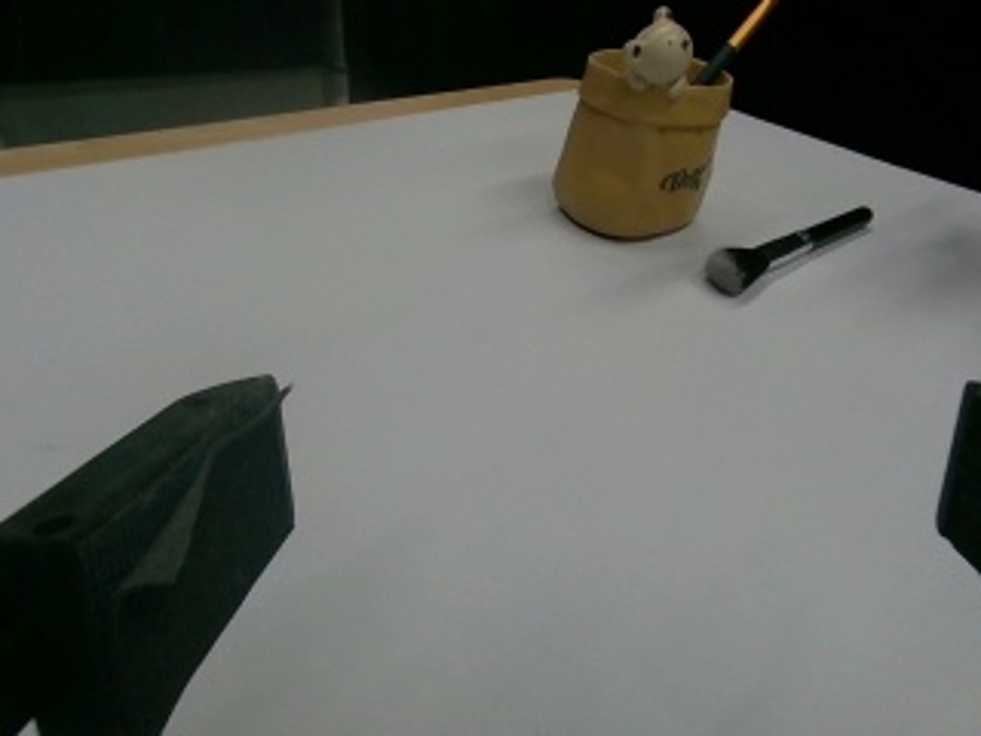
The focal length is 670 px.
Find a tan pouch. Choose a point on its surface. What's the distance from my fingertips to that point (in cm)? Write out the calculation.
Where the fingertips would meet: pixel (603, 413), depth ≈ 11.4 cm
Tan pouch: pixel (633, 170), depth ≈ 32.3 cm
Forward = object depth − fingertip depth = 32.3 − 11.4 = 20.9 cm
Right of the fingertips ≈ 3.2 cm
Down from the fingertips ≈ -10.4 cm
Straight-line distance = √(forward² + right² + down²) = √(20.9² + 3.2² + (-10.4)²) = 23.6 cm
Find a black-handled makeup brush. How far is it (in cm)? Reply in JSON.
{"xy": [737, 265], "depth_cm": 30.7}
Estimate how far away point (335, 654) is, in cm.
15.3
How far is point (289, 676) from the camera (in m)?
0.148
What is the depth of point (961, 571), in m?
0.198
